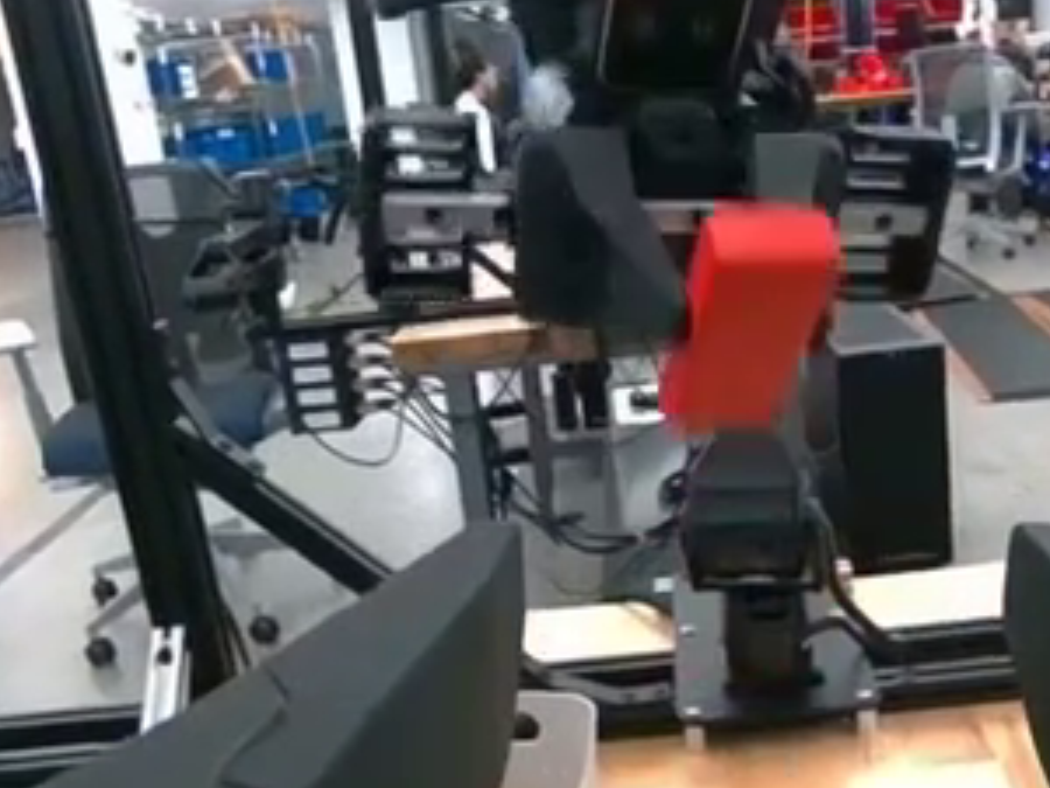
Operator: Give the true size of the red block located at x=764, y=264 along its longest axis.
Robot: Approx. 6.2 cm
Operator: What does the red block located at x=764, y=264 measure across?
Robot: Approx. 3.2 cm
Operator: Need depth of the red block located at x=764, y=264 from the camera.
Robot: Approx. 27.5 cm
